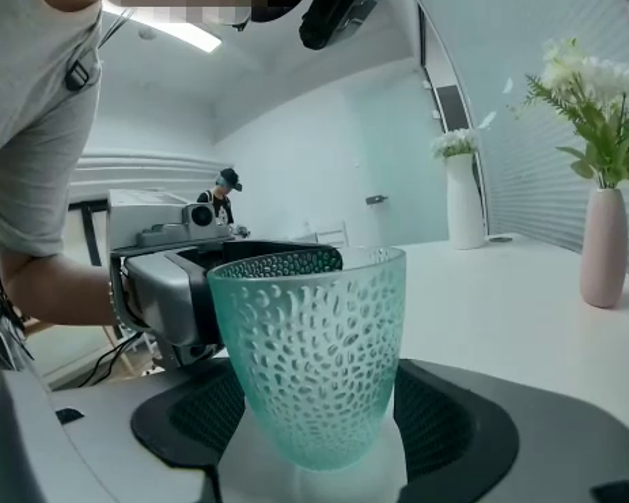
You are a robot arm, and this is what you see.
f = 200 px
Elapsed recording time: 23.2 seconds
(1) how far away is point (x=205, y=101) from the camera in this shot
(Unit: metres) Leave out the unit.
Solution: 2.78
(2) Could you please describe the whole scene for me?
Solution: A translucent teal cup with a dimpled texture is right in front of the camera, between dark gripper pads, with another gripper device and a person's arm on the left. Behind it is a white table with flowers in a white vase and a pink vase. Another person wearing a dark cap is in the background of the bright, pale-walled room.
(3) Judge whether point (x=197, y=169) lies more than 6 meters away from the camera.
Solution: nope
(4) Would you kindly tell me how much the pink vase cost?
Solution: Sorry, I can't tell the vase's price from a photo.
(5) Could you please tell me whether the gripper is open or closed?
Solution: It looks open.
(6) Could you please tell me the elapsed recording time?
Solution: 23.2 seconds
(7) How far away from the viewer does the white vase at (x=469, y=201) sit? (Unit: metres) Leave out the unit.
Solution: 0.42
